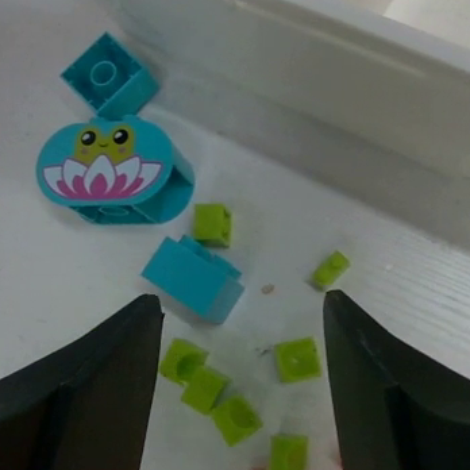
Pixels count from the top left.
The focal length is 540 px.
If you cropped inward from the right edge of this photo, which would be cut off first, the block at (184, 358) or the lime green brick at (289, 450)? the lime green brick
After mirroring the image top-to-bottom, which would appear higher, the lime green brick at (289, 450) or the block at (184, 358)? the lime green brick
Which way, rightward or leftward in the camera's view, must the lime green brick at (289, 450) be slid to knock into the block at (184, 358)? leftward
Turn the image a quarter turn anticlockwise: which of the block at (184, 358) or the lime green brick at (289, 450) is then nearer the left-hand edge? the block
